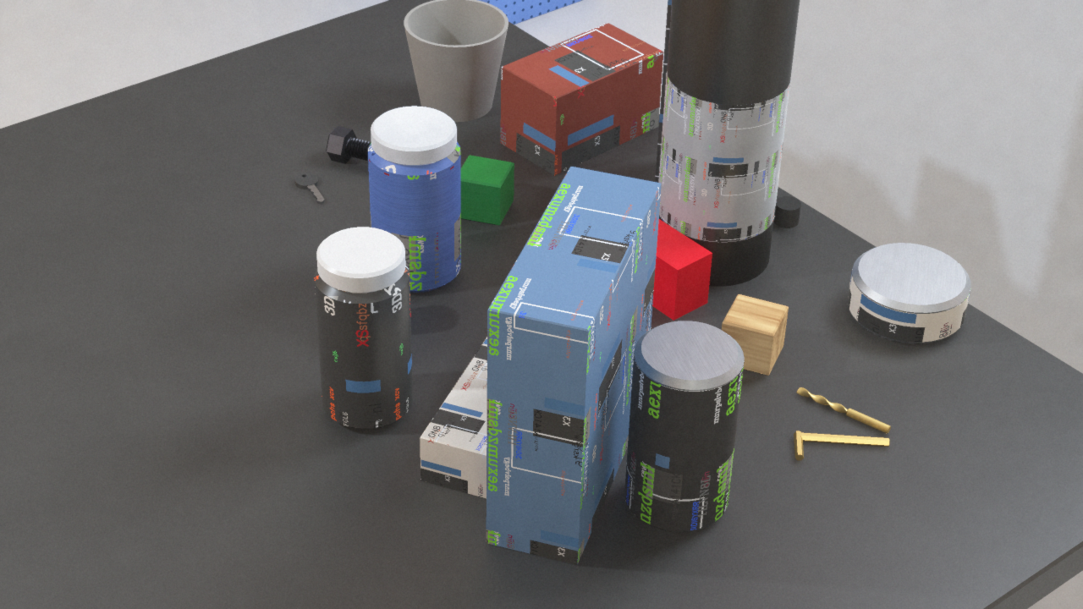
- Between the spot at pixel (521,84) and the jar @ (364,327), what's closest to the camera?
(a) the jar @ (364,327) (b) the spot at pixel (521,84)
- a
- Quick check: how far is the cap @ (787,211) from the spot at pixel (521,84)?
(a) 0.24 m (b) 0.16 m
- a
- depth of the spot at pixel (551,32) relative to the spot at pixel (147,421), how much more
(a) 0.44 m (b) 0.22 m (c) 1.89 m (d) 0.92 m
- c
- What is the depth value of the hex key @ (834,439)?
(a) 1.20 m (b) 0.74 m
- a
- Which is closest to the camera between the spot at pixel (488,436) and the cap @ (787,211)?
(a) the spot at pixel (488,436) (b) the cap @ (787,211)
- a
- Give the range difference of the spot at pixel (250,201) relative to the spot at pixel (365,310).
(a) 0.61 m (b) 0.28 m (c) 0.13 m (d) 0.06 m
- b
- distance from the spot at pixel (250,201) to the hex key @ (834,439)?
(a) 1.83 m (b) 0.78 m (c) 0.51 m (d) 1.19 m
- c
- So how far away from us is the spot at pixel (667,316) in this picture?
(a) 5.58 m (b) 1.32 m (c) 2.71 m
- b
